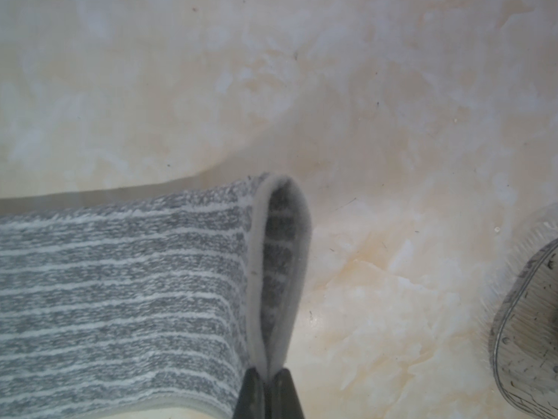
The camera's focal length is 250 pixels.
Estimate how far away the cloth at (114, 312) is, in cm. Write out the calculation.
Physical span ≈ 12.7 cm
Edge pixels: (106, 205), (122, 411)
Span in the image = √((122 - 106)² + (411 - 205)²) = 207 px
Depth = focal length × physical span / span in the image = 250 × 12.7 / 207 = 15.3 cm
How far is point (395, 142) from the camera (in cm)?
16.7
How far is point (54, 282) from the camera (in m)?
0.15
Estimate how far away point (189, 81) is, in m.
0.15
